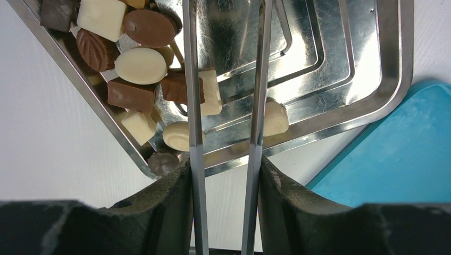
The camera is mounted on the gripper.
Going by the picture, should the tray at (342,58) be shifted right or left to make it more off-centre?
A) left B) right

B

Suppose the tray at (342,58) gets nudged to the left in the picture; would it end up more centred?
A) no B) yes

B

